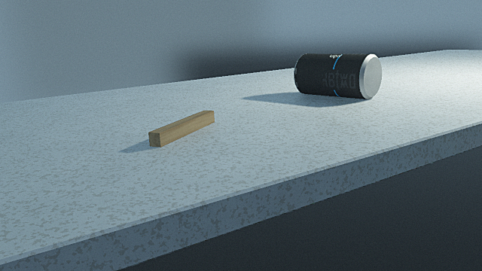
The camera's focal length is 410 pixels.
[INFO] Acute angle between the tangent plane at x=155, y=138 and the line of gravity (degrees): 0
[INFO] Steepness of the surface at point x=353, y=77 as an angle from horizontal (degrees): 86
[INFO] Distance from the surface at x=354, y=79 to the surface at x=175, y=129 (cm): 28.4
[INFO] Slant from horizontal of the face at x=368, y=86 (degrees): 90
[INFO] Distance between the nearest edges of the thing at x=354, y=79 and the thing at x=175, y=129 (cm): 19.8
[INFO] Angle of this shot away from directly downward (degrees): 75
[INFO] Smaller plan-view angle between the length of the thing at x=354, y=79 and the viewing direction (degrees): 46
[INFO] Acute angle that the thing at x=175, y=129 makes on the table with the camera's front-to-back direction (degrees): 26
